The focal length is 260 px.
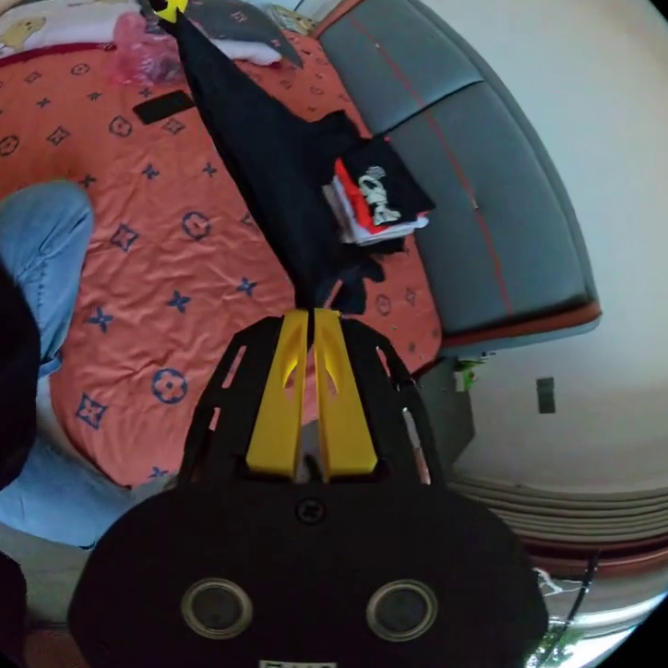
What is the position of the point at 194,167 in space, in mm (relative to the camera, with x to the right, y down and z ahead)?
(-357, -430, 519)

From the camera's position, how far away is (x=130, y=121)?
15.62 inches

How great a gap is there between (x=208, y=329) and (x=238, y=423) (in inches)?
20.44

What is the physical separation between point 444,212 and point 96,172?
1.167 metres

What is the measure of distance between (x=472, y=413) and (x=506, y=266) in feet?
2.746

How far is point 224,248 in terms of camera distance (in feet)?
1.852

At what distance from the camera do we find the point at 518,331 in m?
0.864

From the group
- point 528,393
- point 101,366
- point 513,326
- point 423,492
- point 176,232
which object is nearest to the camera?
point 423,492

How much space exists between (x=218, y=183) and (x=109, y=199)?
0.284 m

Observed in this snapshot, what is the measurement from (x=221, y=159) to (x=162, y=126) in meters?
0.205

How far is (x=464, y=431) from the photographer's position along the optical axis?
4.111 ft

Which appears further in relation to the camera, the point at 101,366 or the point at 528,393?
the point at 528,393

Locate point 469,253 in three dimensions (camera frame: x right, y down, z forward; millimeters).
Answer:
(543, -305, 927)

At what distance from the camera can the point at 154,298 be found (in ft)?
1.496

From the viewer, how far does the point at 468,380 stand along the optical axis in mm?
1188

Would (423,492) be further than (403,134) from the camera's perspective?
No

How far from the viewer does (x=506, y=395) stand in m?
1.170

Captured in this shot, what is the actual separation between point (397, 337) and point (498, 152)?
2.673 feet

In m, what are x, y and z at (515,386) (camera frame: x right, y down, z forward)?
(0.911, 0.275, 1.128)

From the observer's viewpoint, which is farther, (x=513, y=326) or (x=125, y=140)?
(x=513, y=326)

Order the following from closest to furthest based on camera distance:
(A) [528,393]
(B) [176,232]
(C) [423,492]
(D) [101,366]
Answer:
(C) [423,492]
(D) [101,366]
(B) [176,232]
(A) [528,393]

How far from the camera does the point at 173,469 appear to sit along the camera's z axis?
0.440 meters

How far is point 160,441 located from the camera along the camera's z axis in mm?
435
